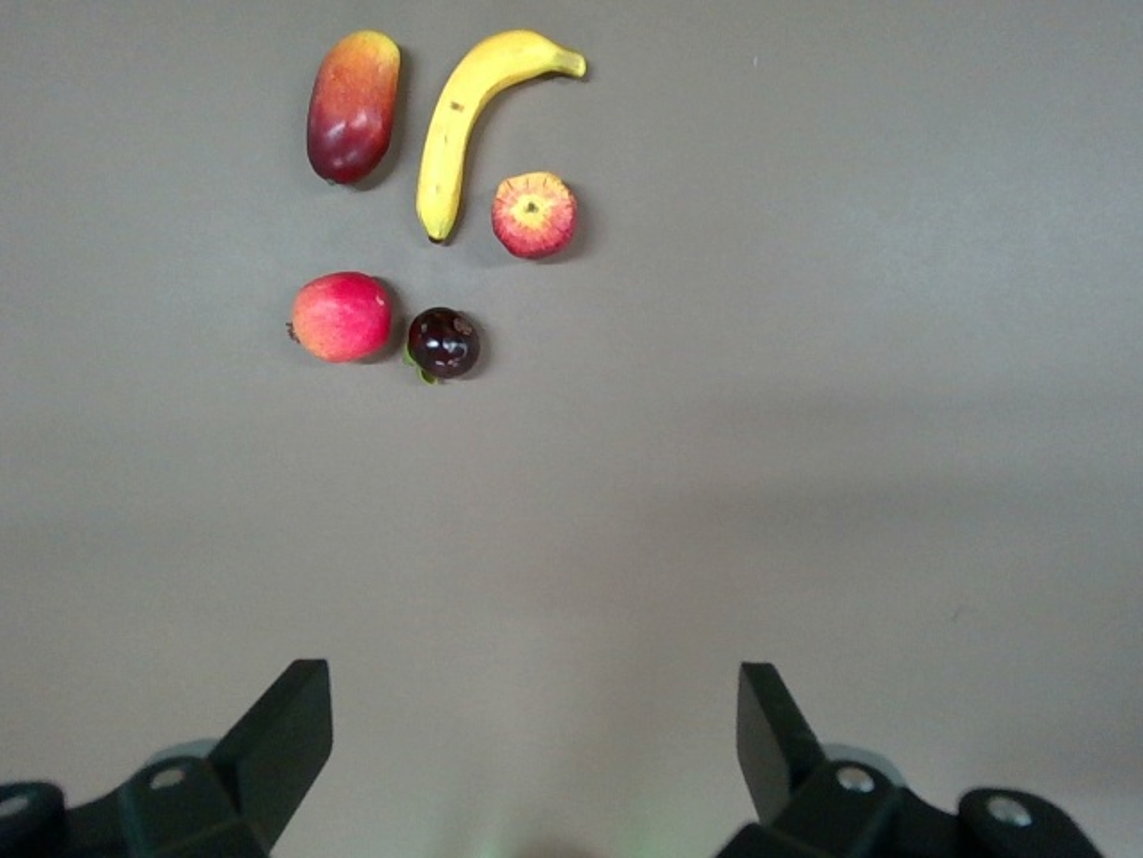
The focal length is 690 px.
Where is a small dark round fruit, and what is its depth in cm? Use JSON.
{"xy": [442, 335], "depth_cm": 57.1}
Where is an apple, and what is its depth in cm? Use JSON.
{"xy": [533, 204], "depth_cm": 54.0}
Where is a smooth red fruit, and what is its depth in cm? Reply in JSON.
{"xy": [343, 311], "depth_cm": 55.4}
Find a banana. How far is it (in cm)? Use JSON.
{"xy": [509, 58], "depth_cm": 55.2}
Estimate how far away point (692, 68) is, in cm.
57.9
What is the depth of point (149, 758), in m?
0.70
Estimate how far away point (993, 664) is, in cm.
65.2
